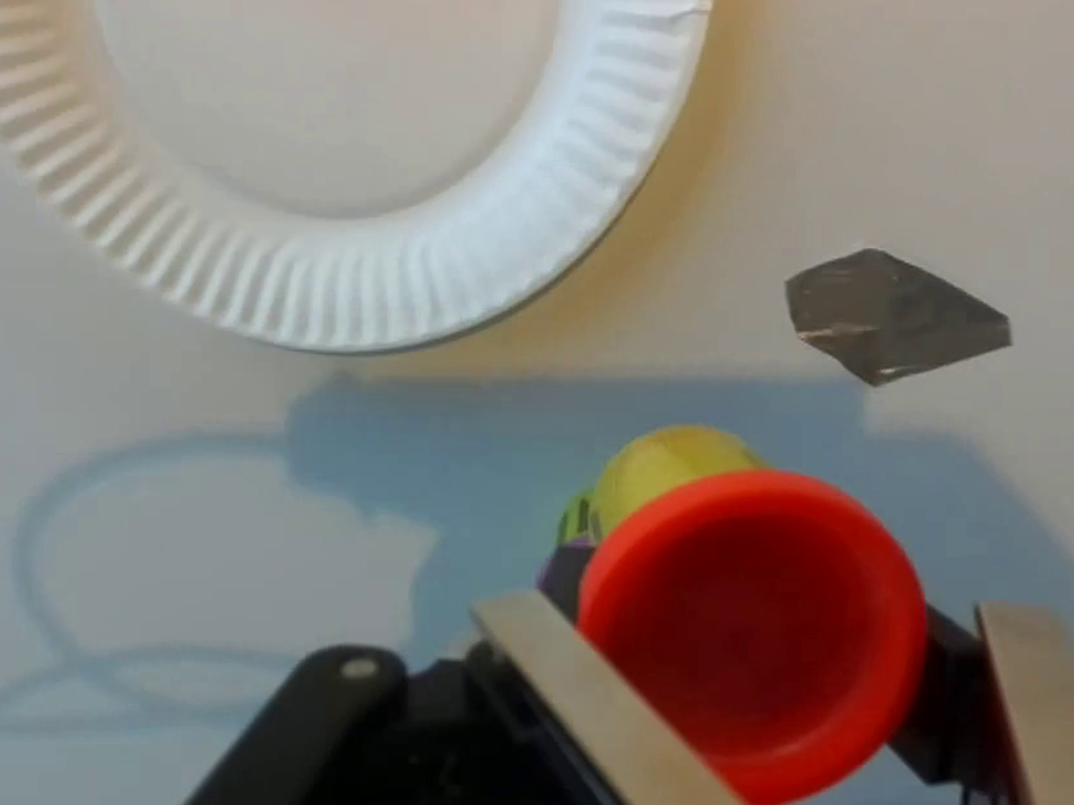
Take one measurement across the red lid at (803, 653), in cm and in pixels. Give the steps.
Real span ≈ 4.6 cm
Opposite edges: (655, 499), (886, 739)
Span in the image = √((886 − 655)² + (739 − 499)²) = 333 px
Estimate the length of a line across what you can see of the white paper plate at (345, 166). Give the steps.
Real span ≈ 18.8 cm
Opposite edges: (25, 176), (642, 176)
Span in the image = 642 − 25 = 617 px
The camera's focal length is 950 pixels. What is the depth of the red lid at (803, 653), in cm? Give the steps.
Distance from the camera = focal length × real span / span in the image = 950 × 4.6 / 333 = 13.1 cm
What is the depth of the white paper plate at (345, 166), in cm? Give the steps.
Distance from the camera = focal length × real span / span in the image = 950 × 18.8 / 617 = 28.9 cm
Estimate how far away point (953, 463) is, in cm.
32.7
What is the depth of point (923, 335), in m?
0.309
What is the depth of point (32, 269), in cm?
32.3
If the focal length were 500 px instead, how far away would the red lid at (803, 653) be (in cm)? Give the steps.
Distance from the camera = focal length × real span / span in the image = 500 × 4.6 / 333 = 6.9 cm
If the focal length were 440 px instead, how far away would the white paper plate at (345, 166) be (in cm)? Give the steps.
Distance from the camera = focal length × real span / span in the image = 440 × 18.8 / 617 = 13.4 cm
